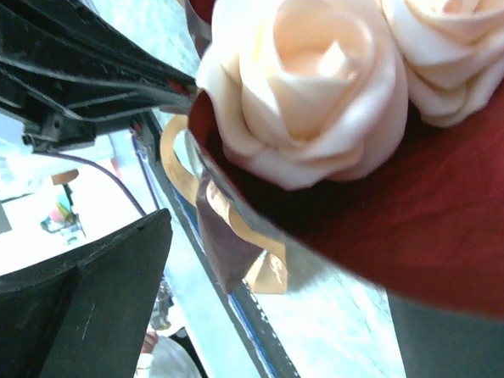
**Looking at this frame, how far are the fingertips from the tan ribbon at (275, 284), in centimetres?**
17.7

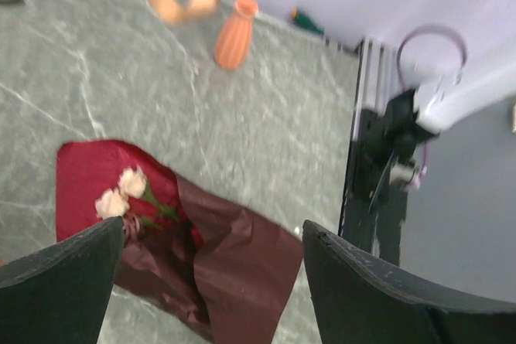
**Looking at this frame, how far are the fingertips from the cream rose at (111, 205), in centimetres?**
34.6

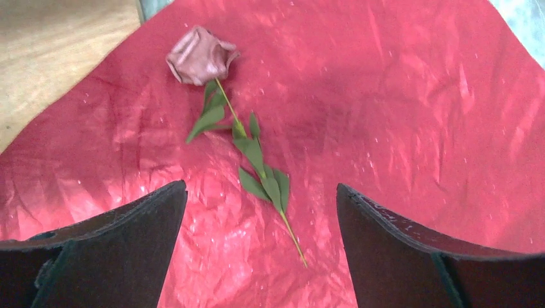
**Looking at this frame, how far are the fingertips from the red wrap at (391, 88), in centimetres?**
16.8

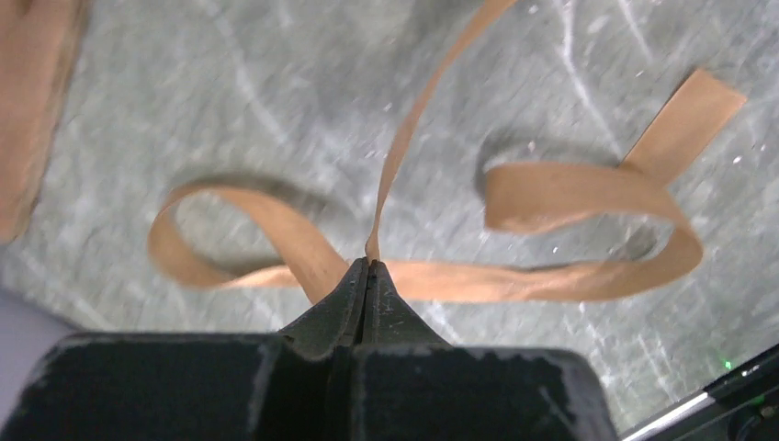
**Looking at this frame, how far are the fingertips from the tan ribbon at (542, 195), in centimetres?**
10.4

